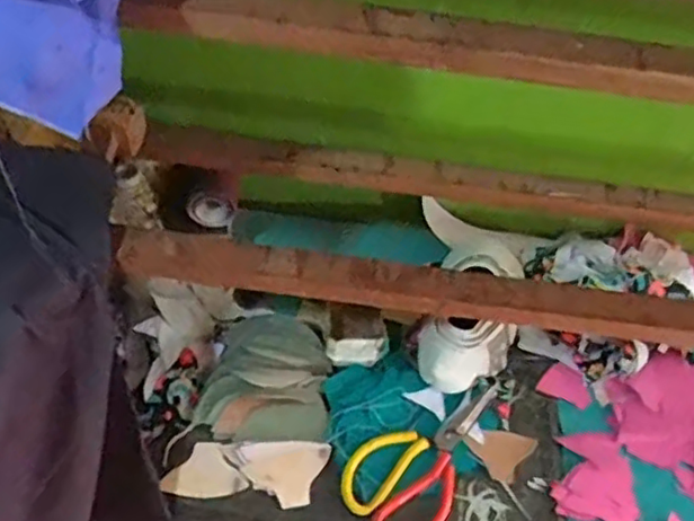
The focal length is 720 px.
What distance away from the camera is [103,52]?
430mm

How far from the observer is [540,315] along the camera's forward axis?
0.602 metres

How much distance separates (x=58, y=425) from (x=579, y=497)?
1.690ft

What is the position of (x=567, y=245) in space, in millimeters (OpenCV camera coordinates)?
(301, -21, 976)

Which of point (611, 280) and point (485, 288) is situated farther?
point (611, 280)

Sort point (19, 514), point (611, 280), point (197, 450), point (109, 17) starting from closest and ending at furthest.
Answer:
point (109, 17) → point (19, 514) → point (197, 450) → point (611, 280)

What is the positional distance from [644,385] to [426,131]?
42.6 cm

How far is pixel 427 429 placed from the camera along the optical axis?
0.771 meters

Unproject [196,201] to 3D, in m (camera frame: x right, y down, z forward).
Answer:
(-0.181, -0.071, 0.882)

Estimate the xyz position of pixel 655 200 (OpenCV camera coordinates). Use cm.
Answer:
(31.5, -6.2, 72.4)

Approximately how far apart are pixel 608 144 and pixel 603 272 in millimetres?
163

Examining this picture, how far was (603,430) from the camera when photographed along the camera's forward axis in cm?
81.7

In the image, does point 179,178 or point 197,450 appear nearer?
point 197,450

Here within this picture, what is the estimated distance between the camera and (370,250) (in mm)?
1069

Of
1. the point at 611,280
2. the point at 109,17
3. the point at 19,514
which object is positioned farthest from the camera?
the point at 611,280

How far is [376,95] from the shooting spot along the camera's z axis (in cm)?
93.7

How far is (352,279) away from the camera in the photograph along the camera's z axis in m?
0.628

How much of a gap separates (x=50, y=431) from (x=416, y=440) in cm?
35.4

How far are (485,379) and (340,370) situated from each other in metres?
0.162

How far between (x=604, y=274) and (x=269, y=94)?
0.470 meters

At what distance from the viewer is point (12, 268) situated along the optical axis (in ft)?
1.790

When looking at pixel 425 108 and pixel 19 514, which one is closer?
pixel 19 514

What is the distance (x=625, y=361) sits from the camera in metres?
0.841
